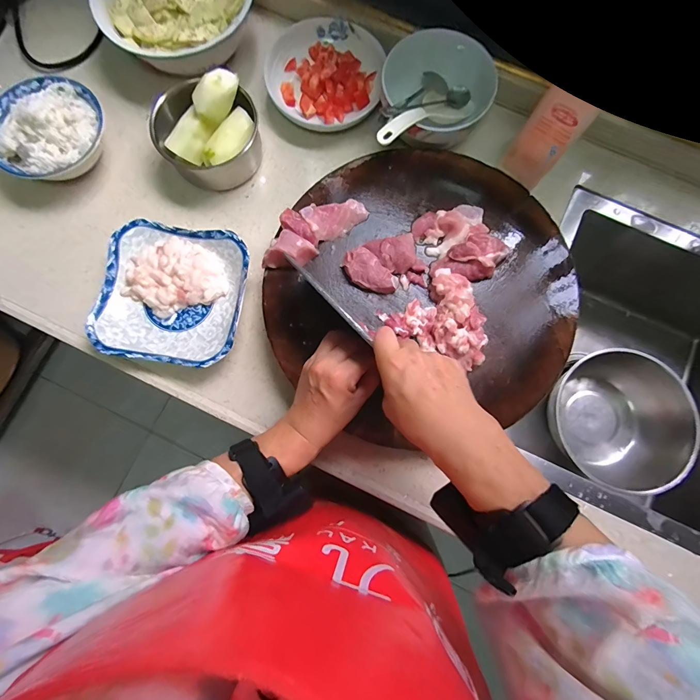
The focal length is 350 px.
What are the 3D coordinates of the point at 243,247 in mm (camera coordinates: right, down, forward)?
(-137, -133, 451)

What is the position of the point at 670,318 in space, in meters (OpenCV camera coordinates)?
(0.642, -0.063, 0.700)

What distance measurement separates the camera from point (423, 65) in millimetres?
496

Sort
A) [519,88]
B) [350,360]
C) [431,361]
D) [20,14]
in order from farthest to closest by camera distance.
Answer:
[20,14] → [519,88] → [350,360] → [431,361]

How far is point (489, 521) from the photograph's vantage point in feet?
0.757

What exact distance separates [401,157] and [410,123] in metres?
0.040

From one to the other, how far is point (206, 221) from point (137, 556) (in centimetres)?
41.1

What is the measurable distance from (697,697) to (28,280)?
29.61 inches

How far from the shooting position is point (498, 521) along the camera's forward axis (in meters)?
0.226

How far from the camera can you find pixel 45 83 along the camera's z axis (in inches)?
18.48

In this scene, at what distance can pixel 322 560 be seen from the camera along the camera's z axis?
0.244m

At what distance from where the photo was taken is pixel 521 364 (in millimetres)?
421

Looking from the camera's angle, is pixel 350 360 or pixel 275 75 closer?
pixel 350 360

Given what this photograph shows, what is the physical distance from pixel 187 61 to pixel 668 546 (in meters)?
0.897

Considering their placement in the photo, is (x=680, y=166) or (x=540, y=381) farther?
(x=680, y=166)

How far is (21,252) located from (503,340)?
2.242 ft

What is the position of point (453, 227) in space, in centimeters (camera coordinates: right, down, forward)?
(12.8, -15.1, 43.1)

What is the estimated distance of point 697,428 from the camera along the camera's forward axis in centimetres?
55.8

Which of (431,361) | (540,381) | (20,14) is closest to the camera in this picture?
(431,361)

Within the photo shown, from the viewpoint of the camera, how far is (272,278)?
43.3 centimetres

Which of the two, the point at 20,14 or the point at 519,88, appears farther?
the point at 20,14

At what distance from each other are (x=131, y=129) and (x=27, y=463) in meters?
1.369

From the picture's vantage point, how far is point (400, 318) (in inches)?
16.40
